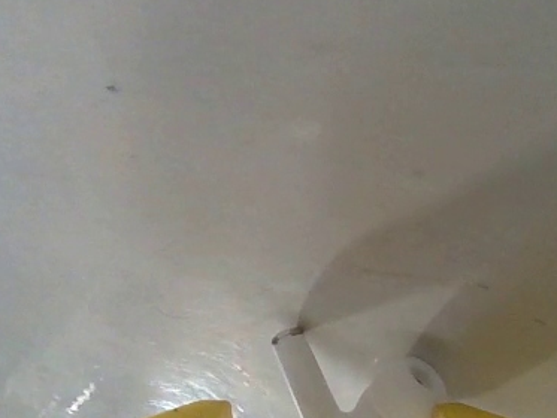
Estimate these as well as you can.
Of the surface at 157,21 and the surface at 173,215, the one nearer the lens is the surface at 157,21.
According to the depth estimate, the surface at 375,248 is 3.4 inches from the camera.
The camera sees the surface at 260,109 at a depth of 3.2 inches.
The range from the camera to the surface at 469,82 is 2.6 inches.
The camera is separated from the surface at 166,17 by 3.2 inches.
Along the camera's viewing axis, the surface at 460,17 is 2.5 inches out.
